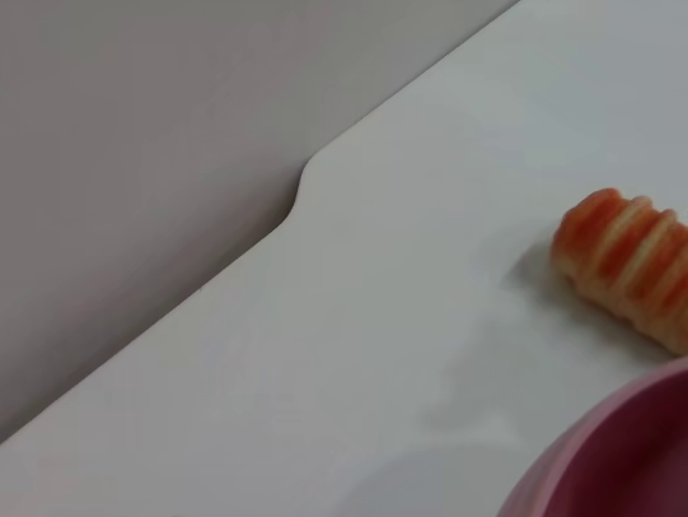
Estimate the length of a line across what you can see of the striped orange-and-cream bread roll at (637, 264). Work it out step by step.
Actual size ≈ 5.1 cm
Endpoints: (609, 311), (670, 210)
Size in pixels = √((670 - 609)² + (311 - 210)²) = 118 px
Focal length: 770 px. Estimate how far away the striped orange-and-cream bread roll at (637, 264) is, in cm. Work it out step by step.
Distance from the camera = focal length × actual size / size in pixels = 770 × 5.1 / 118 = 33.3 cm
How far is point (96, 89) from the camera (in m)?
0.297
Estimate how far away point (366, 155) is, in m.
0.442
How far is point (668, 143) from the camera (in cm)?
44.3
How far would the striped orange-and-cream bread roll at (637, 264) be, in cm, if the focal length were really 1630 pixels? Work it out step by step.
Distance from the camera = focal length × actual size / size in pixels = 1630 × 5.1 / 118 = 70.4 cm
